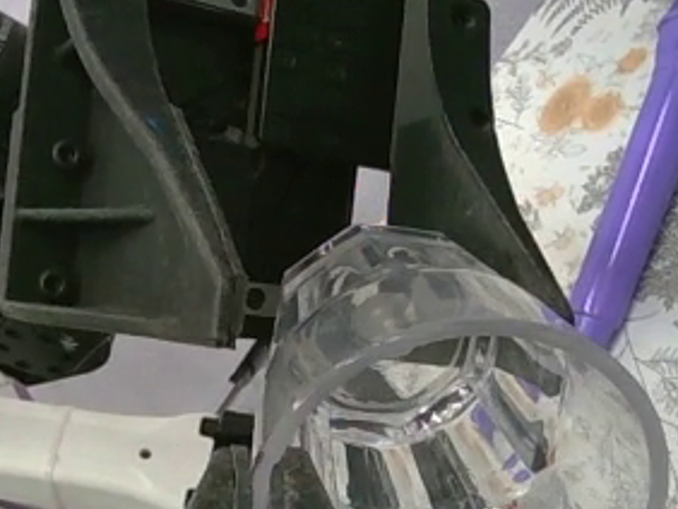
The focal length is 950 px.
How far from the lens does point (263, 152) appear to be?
247mm

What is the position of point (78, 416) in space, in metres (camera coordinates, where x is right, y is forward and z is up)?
(-0.149, 0.524, -0.092)

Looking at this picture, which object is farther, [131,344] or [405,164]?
[131,344]

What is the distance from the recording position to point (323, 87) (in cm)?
25.2

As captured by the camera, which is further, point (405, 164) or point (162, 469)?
point (162, 469)

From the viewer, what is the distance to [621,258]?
1.759 feet

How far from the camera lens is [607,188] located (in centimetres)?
61.3

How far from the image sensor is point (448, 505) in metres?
0.19

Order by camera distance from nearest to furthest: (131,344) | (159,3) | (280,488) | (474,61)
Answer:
1. (280,488)
2. (159,3)
3. (474,61)
4. (131,344)

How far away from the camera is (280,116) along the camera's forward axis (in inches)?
9.65

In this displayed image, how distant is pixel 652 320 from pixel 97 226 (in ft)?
1.31

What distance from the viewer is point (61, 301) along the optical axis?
205 mm

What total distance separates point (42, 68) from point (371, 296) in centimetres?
9.8

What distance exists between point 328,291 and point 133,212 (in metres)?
0.04

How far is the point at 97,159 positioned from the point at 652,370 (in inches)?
15.11

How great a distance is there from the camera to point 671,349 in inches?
19.97

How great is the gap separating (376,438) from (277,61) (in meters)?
0.10

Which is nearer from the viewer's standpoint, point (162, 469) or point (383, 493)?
point (383, 493)

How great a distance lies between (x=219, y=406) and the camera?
2.844 ft

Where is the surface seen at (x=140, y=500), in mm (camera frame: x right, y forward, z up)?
(-108, 501, -135)

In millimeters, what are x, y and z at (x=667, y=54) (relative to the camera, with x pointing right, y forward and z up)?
(187, 565, 114)

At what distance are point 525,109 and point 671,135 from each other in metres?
0.19

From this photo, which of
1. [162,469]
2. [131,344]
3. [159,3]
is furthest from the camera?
[131,344]
